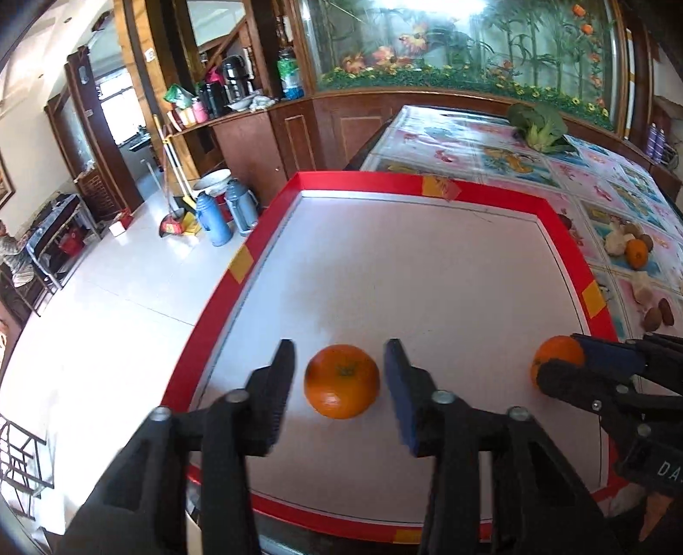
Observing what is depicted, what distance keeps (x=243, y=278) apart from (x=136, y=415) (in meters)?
1.223

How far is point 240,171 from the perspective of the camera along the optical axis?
1.444 meters

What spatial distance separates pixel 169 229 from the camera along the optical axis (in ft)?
5.674

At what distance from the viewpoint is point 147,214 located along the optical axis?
221.5cm

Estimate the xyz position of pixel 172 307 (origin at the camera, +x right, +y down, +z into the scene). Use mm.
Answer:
(-916, 158, 1228)

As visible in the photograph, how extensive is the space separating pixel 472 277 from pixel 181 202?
2216mm

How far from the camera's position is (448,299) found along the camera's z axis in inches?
6.31

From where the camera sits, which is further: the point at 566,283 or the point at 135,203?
the point at 135,203

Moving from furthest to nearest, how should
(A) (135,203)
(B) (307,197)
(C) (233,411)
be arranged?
(A) (135,203)
(B) (307,197)
(C) (233,411)

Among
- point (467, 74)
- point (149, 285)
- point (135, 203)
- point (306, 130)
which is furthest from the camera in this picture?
point (135, 203)

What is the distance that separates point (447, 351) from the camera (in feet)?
0.446

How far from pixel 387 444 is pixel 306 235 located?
0.546 ft

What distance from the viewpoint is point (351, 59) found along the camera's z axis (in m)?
0.997

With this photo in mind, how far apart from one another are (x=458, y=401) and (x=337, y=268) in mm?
132

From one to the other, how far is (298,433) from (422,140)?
425 mm

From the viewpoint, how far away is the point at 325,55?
1.010 metres

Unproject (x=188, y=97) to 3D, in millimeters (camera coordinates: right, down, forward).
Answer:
(-949, -1132, 1169)

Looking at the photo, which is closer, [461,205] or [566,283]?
[566,283]

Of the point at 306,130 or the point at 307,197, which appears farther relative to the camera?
the point at 306,130

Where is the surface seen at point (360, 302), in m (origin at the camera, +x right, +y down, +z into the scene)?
(0.012, 0.016, 0.166)

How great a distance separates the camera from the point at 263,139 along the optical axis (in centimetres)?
123.7

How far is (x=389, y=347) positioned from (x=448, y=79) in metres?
1.383

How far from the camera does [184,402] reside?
119 millimetres
